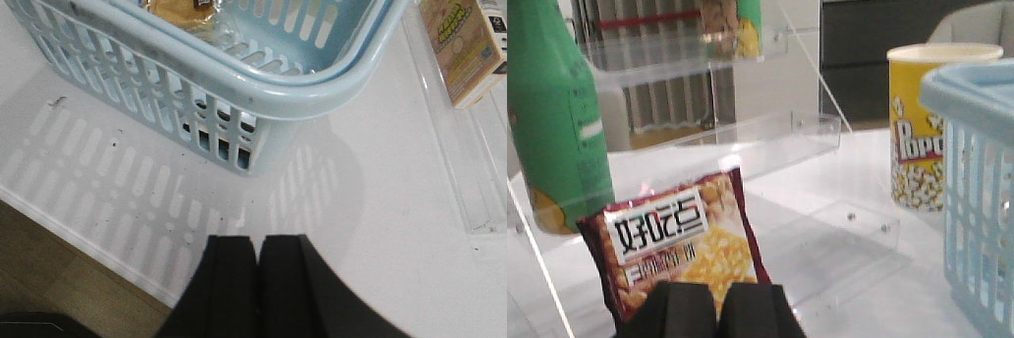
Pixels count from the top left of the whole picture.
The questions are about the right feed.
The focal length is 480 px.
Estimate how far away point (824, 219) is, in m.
0.591
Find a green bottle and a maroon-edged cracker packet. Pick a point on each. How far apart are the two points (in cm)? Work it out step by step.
Green bottle: at (552, 112), depth ≈ 33.8 cm
Maroon-edged cracker packet: at (680, 244), depth ≈ 36.8 cm
Offset across the image ≈ 12.8 cm
Depth offset = 36.8 - 33.8 = 3.0 cm
Total distance = sqrt(offset across the image^2 + depth offset^2) = sqrt(12.8^2 + 3.0^2) = 13.1 cm
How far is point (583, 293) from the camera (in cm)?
48.4
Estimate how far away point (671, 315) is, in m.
0.098
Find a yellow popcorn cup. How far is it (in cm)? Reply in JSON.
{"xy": [925, 123], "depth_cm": 54.4}
